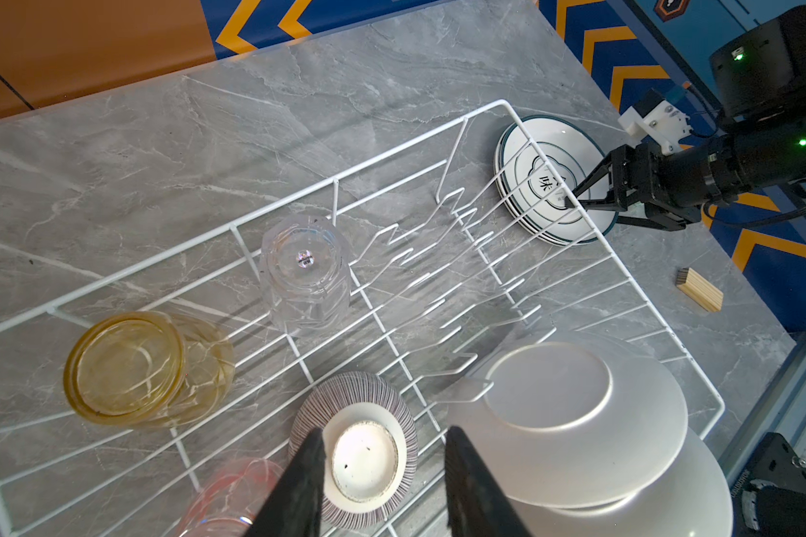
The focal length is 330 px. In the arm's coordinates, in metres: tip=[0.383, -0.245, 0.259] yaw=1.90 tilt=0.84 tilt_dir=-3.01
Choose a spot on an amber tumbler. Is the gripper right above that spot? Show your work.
Amber tumbler: at (147, 374)
Spot straight below the gripper: (334, 412)
Gap right in the picture ≈ -0.116 m
Gap up in the picture ≈ 0.025 m
Picture right, in the arm's axes = (cos(yaw), sin(yaw)) = (cos(1.90), sin(1.90)) = (-0.323, 0.946)
Picture up, in the arm's axes = (-sin(yaw), cos(yaw)) = (-0.946, -0.323)
Move = gap right × picture right + gap up × picture up = -0.116 × (-0.323, 0.946) + 0.025 × (-0.946, -0.323) = (0.014, -0.118) m
Goal = tip + move = (0.383, -0.245) + (0.014, -0.118) = (0.397, -0.363) m
Distance to move = √(0.014² + (-0.118)²) = 0.119 m
Lined up (within 0.02 m)? 0.119 ≥ 0.02, so no
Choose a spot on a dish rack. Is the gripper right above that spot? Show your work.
Dish rack: at (441, 293)
Spot straight below the gripper: (334, 412)
Gap right in the picture ≈ 0.122 m
Gap up in the picture ≈ 0.114 m
Picture right, in the arm's axes = (cos(yaw), sin(yaw)) = (cos(1.90), sin(1.90)) = (-0.323, 0.946)
Picture up, in the arm's axes = (-sin(yaw), cos(yaw)) = (-0.946, -0.323)
Move = gap right × picture right + gap up × picture up = 0.122 × (-0.323, 0.946) + 0.114 × (-0.946, -0.323) = (-0.147, 0.079) m
Goal = tip + move = (0.383, -0.245) + (-0.147, 0.079) = (0.236, -0.166) m
Distance to move = √((-0.147)² + 0.079²) = 0.167 m
Lined up (within 0.02 m)? 0.167 ≥ 0.02, so no
